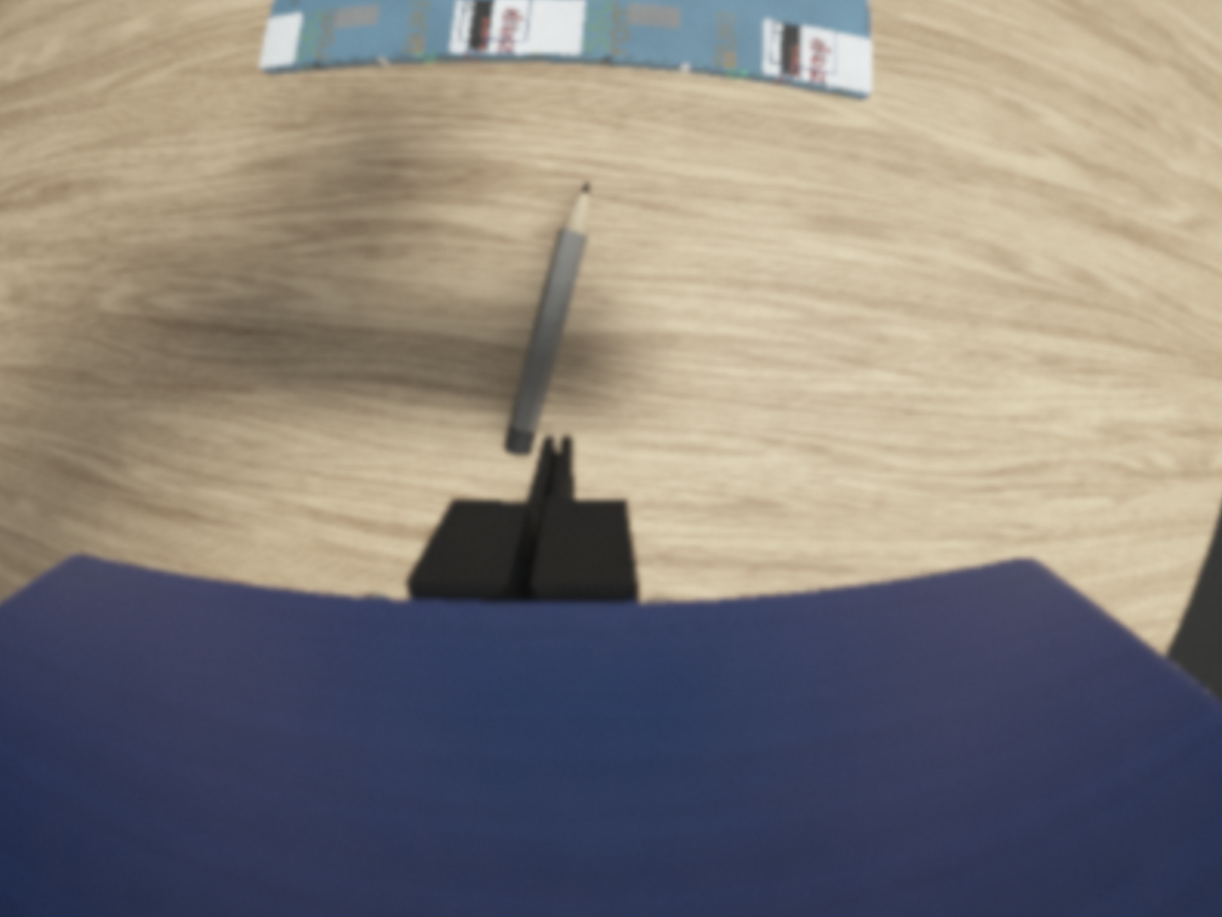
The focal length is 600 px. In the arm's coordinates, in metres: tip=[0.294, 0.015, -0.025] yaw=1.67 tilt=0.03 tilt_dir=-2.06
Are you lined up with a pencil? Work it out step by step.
Pencil: at (549, 330)
Where the gripper would land: (572, 419)
Offset right in the picture ≈ -0.007 m
Offset up in the picture ≈ 0.034 m
Picture right, in the arm's axes = (cos(yaw), sin(yaw)) = (cos(1.67), sin(1.67)) = (-0.099, 0.995)
Picture up, in the arm's axes = (-sin(yaw), cos(yaw)) = (-0.995, -0.099)
Move = offset right * picture right + offset up * picture up = -0.007 * (-0.099, 0.995) + 0.034 * (-0.995, -0.099) = (-0.033, -0.010) m
Target = tip + move = (0.294, 0.015) + (-0.033, -0.010) = (0.261, 0.005) m
Length of the move = sqrt((-0.033)^2 + (-0.010)^2) = 0.034 m
Lined up (within 0.02 m)? 0.034 >= 0.02, so no
